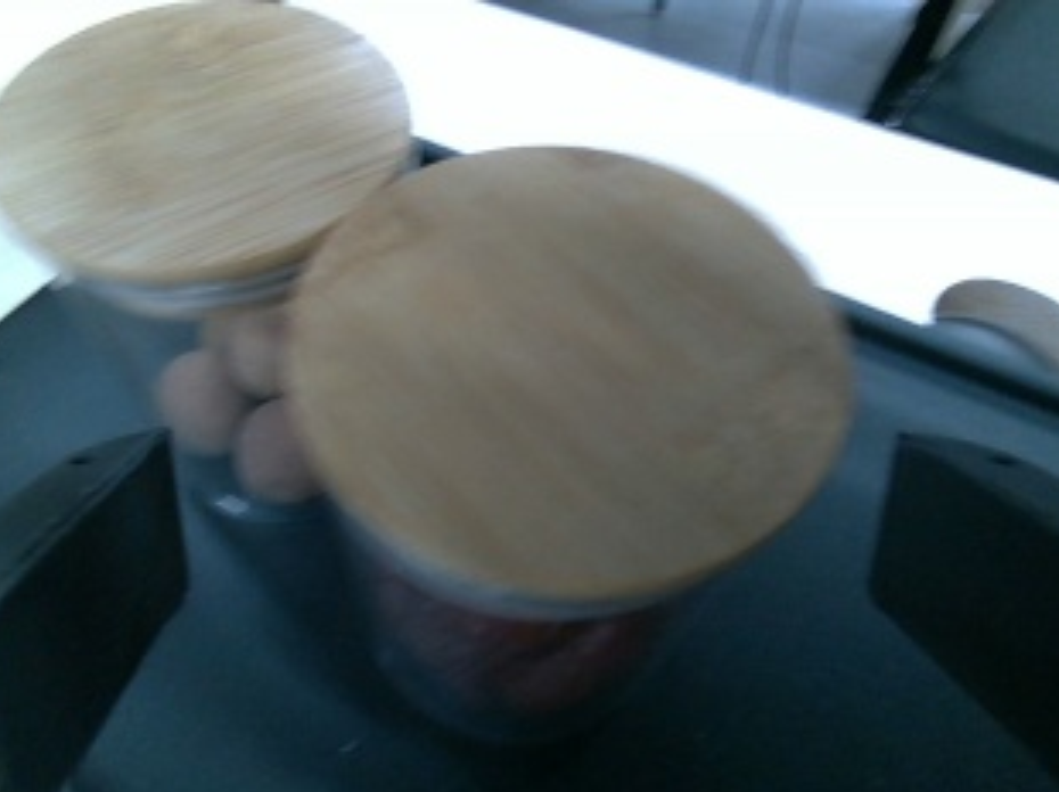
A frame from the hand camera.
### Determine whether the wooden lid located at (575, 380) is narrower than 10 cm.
Yep

